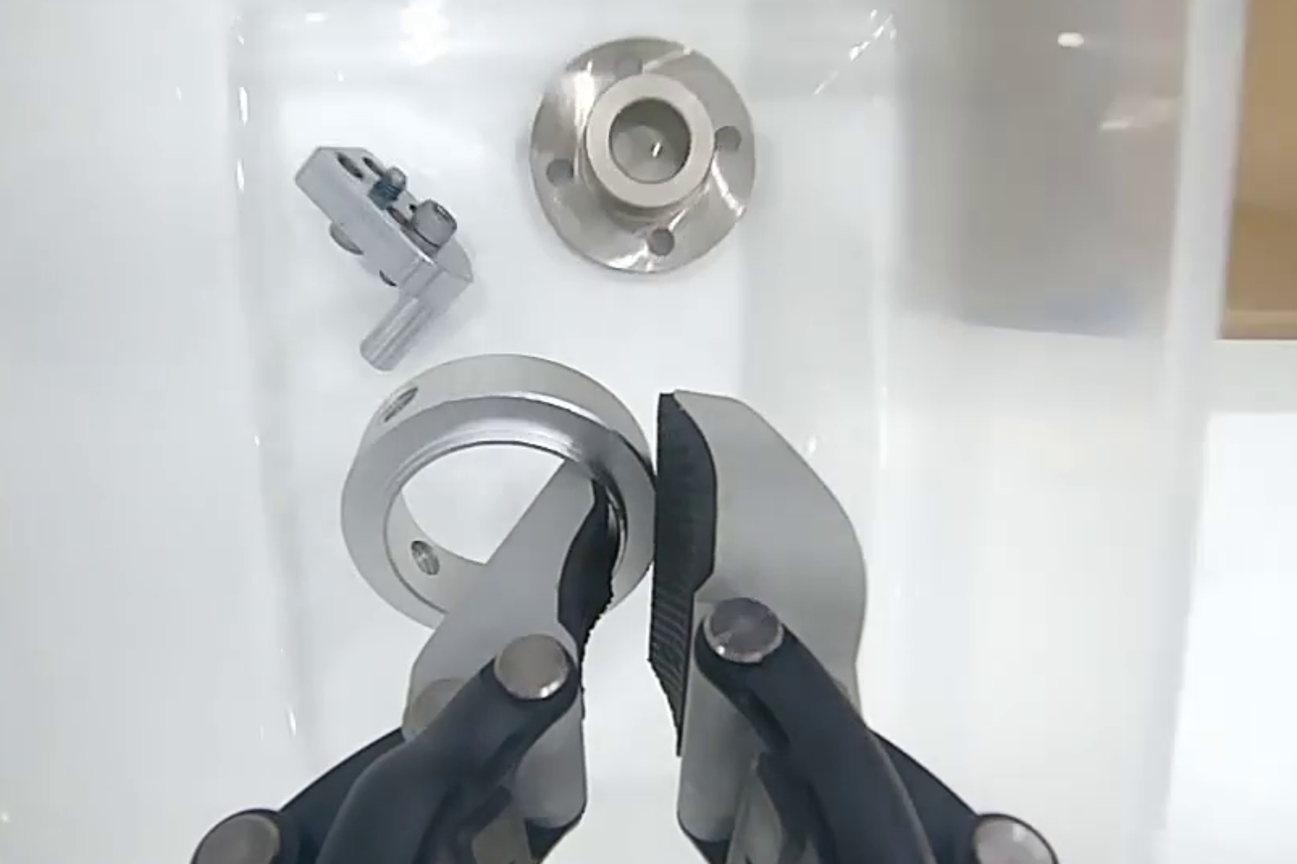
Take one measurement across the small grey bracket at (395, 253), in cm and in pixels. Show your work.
Actual span ≈ 4.5 cm
Edge pixels: (356, 149), (424, 329)
Apparent span = sqrt((424 - 356)^2 + (329 - 149)^2) = 192 px
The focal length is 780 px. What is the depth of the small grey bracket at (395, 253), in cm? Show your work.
Depth = focal length * actual span / apparent span = 780 * 4.5 / 192 = 18.3 cm
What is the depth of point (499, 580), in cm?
9.9
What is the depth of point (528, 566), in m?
0.10
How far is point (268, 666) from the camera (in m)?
0.21
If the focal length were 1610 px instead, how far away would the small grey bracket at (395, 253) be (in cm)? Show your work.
Depth = focal length * actual span / apparent span = 1610 * 4.5 / 192 = 37.7 cm
